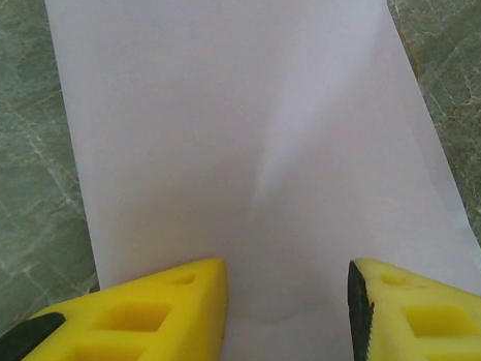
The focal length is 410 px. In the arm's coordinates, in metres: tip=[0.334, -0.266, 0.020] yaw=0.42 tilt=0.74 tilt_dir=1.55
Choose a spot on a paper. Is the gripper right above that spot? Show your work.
Paper: at (251, 124)
Going straight down, the gripper lands at: (272, 277)
Error right in the image ≈ -0.006 m
Error up in the image ≈ 0.038 m
Image right, in the arm's axes = (cos(yaw), sin(yaw)) = (cos(0.42), sin(0.42)) = (0.913, 0.408)
Image up, in the arm's axes = (-sin(yaw), cos(yaw)) = (-0.408, 0.913)
Move = error right × image right + error up × image up = -0.006 × (0.913, 0.408) + 0.038 × (-0.408, 0.913) = (-0.021, 0.032) m
New position = tip + move = (0.334, -0.266) + (-0.021, 0.032) = (0.313, -0.234) m
Length of the move = √((-0.021)² + 0.032²) = 0.038 m
Lined up (within 0.02 m)? 0.038 ≥ 0.02, so no
